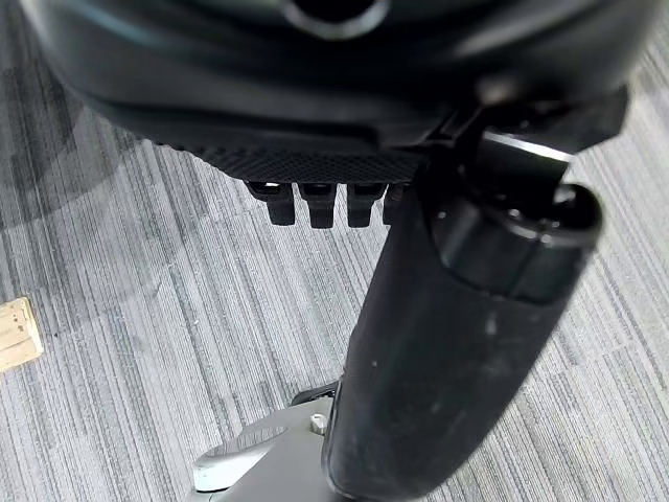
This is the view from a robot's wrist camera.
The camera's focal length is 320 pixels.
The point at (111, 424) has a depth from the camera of 23.2in.
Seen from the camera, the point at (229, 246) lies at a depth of 25.2in.
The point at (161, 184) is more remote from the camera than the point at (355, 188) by 20.8in.
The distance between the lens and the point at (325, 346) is 24.0in.
